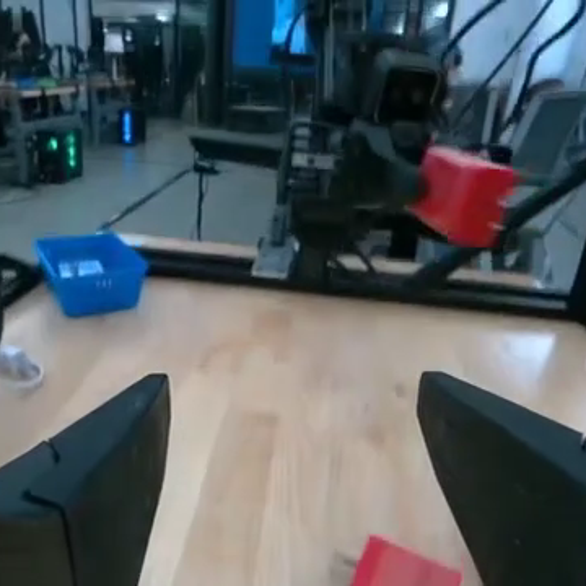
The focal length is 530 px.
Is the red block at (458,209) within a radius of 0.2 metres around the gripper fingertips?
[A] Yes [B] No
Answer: B
